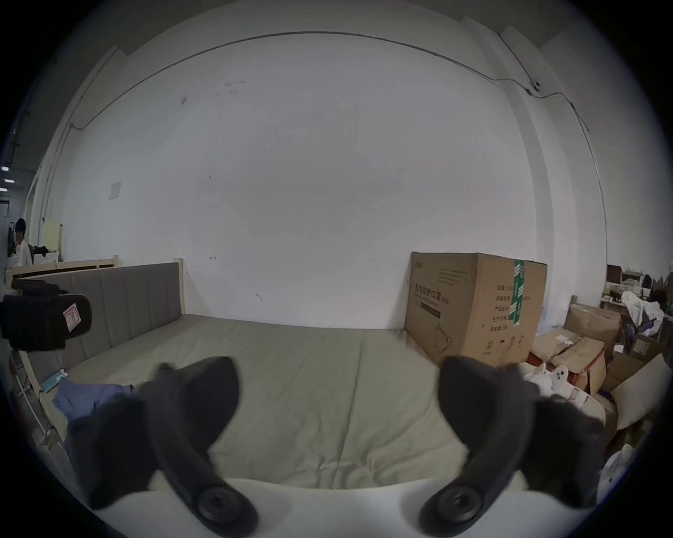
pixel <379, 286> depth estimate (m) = 1.18
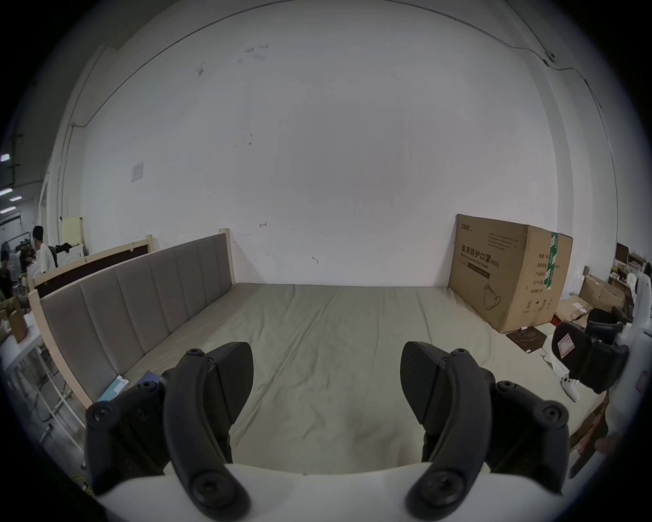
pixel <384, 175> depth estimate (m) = 1.03
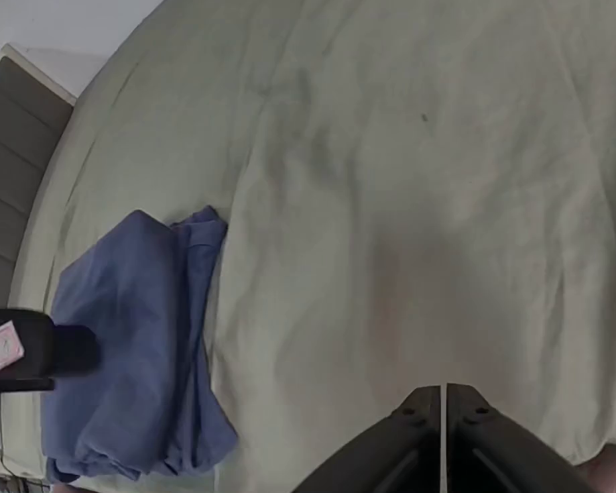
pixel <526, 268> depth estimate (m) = 0.14
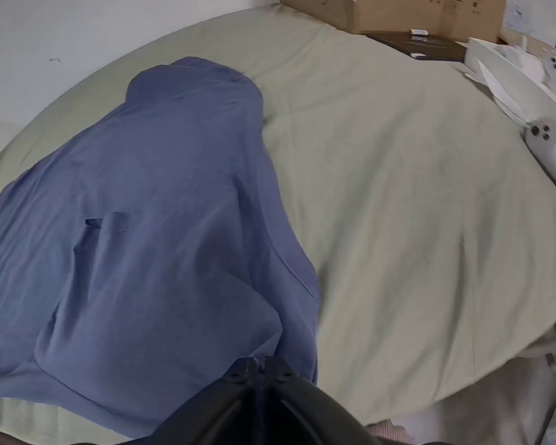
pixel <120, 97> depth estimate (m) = 0.44
